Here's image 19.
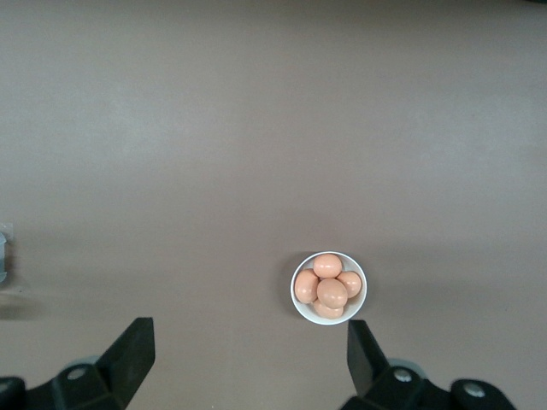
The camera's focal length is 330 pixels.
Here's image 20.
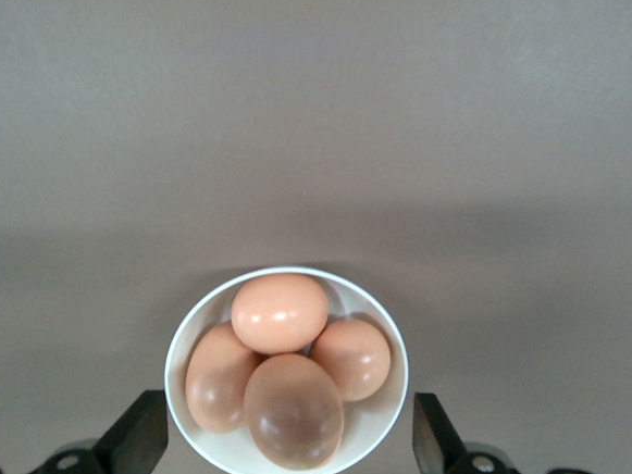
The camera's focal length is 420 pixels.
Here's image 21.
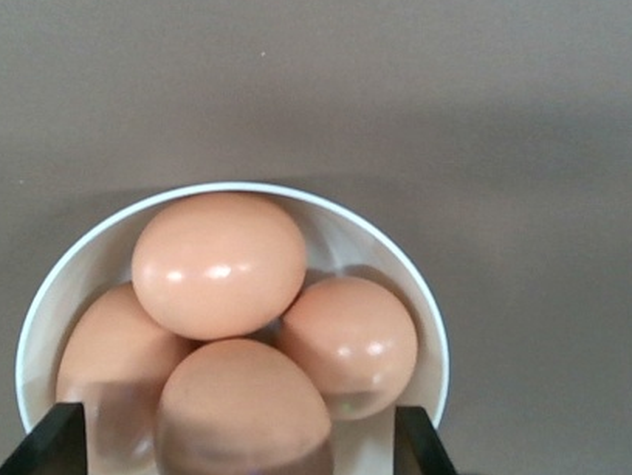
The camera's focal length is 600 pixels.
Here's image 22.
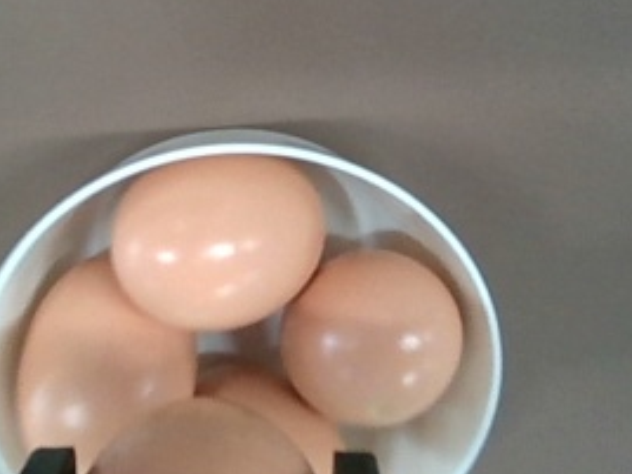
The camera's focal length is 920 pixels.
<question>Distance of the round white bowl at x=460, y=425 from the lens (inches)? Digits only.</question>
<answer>8.9</answer>
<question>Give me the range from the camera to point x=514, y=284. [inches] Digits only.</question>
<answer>10.1</answer>
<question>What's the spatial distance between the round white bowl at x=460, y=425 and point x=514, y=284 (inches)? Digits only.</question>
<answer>2.0</answer>
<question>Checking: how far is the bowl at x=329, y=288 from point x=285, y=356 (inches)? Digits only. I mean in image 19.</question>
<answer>6.7</answer>
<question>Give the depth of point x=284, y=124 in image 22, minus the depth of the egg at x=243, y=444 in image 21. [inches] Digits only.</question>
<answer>3.2</answer>
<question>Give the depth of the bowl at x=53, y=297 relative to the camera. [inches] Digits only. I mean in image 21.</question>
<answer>6.5</answer>
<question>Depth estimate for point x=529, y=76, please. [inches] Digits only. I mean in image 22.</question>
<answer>9.2</answer>
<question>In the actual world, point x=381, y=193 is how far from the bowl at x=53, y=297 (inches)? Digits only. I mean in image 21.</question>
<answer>4.2</answer>
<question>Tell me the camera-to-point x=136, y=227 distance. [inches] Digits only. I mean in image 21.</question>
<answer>7.0</answer>
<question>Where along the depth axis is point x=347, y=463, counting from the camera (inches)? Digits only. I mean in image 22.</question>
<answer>6.0</answer>
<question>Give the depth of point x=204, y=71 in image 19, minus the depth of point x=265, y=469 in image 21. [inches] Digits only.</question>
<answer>14.9</answer>
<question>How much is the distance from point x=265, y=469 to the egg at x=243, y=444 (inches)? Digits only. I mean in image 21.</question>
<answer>0.3</answer>
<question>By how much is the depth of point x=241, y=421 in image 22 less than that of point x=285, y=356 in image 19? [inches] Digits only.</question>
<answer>16.7</answer>
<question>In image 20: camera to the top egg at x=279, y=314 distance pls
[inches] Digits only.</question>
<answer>7.9</answer>
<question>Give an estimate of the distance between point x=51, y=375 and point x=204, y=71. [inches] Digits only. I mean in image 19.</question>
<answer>23.1</answer>
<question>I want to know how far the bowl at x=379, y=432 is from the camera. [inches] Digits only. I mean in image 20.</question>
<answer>8.5</answer>
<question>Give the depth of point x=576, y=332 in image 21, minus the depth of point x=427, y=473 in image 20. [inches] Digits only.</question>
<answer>4.2</answer>
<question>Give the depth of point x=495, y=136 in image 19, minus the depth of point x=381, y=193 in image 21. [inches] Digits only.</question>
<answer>13.1</answer>
